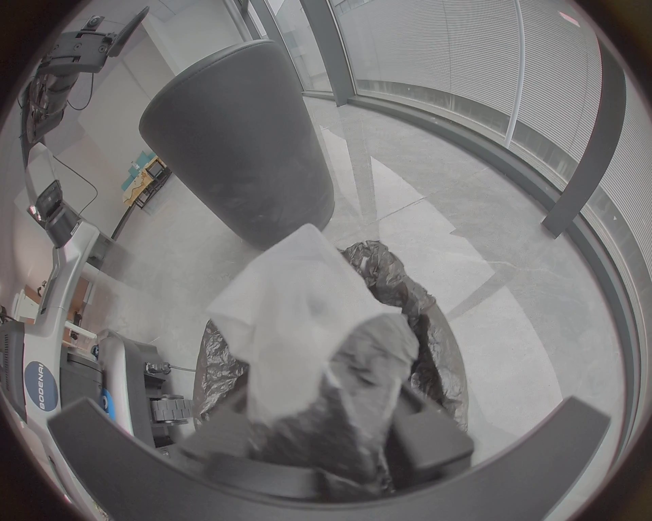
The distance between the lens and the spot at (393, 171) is 20.8 inches.
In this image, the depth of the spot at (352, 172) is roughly 23.1 inches.
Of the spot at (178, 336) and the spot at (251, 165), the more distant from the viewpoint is the spot at (178, 336).
